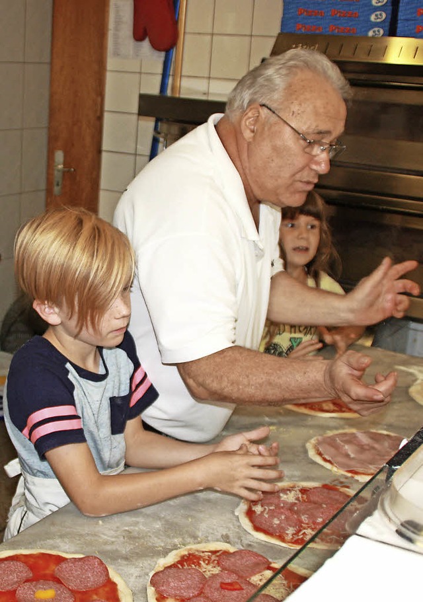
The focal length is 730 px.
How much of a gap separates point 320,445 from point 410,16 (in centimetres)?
186

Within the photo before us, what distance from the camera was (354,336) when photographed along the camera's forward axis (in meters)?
2.42

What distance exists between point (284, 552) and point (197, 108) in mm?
1964

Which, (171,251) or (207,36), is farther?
(207,36)

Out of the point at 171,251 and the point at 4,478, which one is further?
the point at 4,478

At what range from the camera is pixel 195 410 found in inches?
61.6

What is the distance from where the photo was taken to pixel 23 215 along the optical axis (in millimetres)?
3896

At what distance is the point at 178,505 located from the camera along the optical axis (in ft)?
4.27

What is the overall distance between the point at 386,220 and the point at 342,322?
86cm

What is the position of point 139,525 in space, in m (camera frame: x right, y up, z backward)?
(-0.12, -0.38, -1.23)

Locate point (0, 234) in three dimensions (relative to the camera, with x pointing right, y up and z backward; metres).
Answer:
(-1.09, 0.34, -3.76)

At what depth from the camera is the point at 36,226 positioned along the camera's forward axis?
4.28 ft

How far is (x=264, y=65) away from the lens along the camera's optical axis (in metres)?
1.53

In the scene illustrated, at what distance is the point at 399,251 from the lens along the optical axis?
8.78 ft

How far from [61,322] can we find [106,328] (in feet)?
0.29

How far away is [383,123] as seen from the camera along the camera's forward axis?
2.57 metres

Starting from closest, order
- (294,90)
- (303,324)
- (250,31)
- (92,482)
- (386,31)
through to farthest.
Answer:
(92,482) < (294,90) < (303,324) < (386,31) < (250,31)

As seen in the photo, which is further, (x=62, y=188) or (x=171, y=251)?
(x=62, y=188)

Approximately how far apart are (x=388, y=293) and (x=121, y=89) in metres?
2.49

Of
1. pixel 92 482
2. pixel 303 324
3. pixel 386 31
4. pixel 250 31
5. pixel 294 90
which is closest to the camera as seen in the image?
pixel 92 482

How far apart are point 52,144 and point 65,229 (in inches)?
112

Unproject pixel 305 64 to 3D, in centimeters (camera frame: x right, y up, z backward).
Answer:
(19, 49, -151)

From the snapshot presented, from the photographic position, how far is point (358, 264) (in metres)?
2.75
